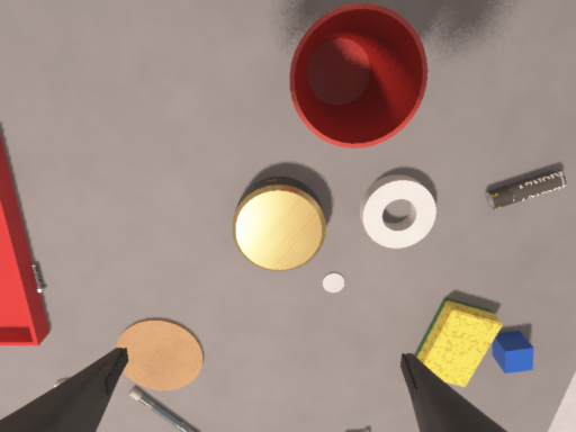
Question: Is the can at pixel (279, 224) in front of the coaster at pixel (161, 353), as seen from the camera? Reply YES or NO.
Answer: YES.

Question: Is pixel (374, 100) in front of the battery at pixel (525, 189), as seen from the camera? Reply YES or NO.
Answer: YES.

Question: Is the cup at pixel (358, 75) in front of the sponge at pixel (458, 340), as seen from the camera? Reply YES or NO.
Answer: YES.

Question: Is the bolt at pixel (37, 278) in front of pixel (158, 423), as seen from the camera? Reply YES or NO.
Answer: YES.

